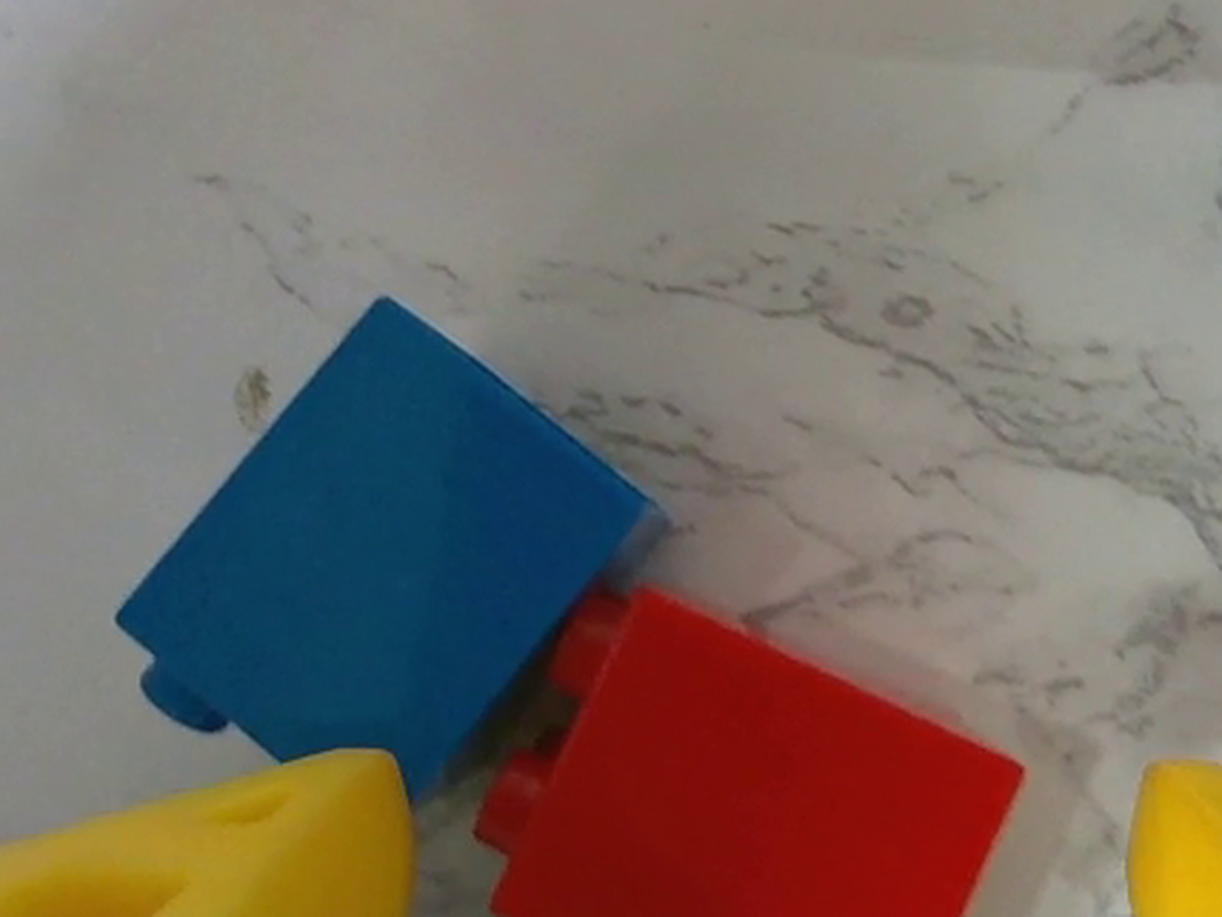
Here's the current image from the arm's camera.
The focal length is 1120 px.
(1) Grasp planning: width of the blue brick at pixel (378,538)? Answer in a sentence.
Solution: Width-wise, the blue brick at pixel (378,538) comes in at 1.5 inches.
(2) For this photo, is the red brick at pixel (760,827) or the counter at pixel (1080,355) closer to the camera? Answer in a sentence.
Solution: Of the red brick at pixel (760,827) and the counter at pixel (1080,355), nearest the camera position is the red brick.
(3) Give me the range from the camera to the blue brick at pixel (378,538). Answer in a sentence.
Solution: Measured from the camera, the blue brick at pixel (378,538) is 4.0 inches away.
